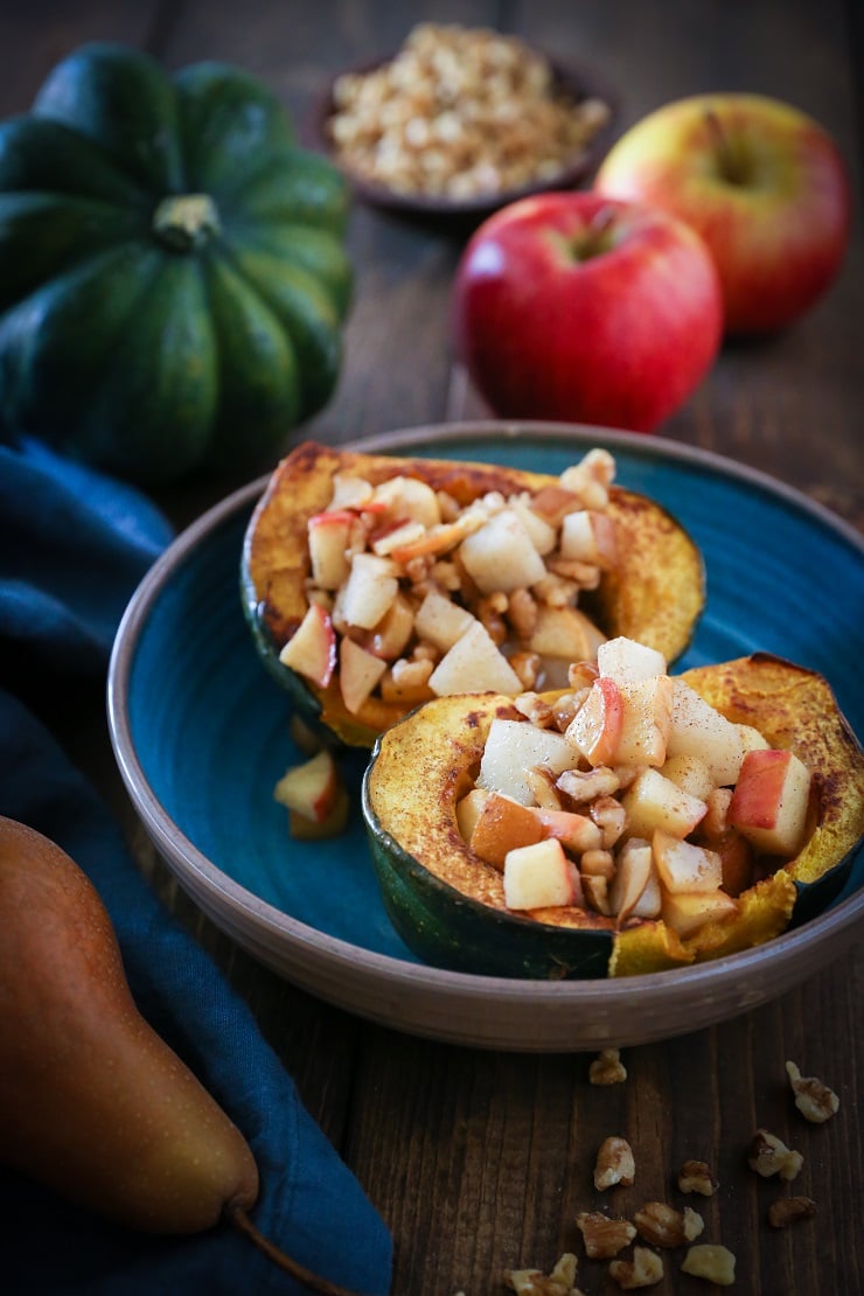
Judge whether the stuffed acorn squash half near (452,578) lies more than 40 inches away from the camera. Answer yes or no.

no

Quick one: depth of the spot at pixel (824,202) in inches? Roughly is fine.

27 inches

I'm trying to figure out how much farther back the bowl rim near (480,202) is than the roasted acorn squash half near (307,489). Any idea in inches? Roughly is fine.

8 inches

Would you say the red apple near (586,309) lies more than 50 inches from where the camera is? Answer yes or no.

no

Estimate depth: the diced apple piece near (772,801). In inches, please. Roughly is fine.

17 inches

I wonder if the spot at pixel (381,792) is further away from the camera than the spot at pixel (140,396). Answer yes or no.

no

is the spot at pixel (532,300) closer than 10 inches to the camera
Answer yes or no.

no

